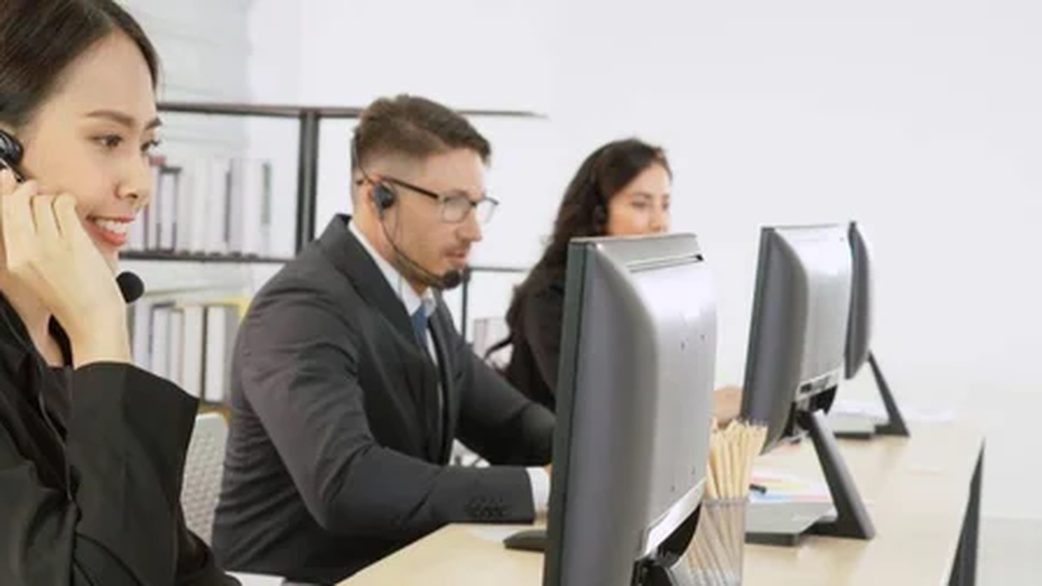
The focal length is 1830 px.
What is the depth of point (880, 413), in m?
4.29
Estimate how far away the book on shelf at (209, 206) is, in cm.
494.9
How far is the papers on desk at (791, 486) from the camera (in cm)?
294.3
